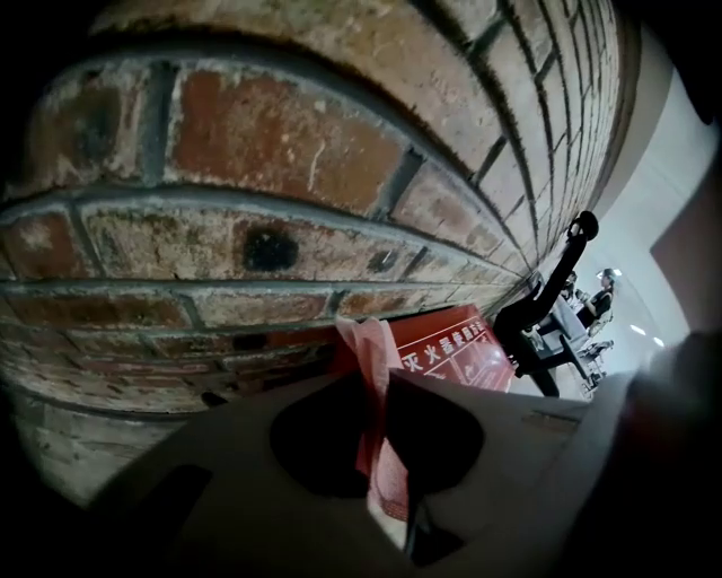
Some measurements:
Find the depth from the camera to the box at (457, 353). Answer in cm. Roughly 22.3 centimetres.
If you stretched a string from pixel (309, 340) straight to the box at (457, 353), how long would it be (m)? Roughly 0.209 metres.
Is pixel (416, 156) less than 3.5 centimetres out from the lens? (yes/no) no
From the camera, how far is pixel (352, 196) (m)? The depth is 0.089 metres.
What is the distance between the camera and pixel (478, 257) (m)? I'd say 0.239 metres.
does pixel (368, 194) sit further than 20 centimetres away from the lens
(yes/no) no
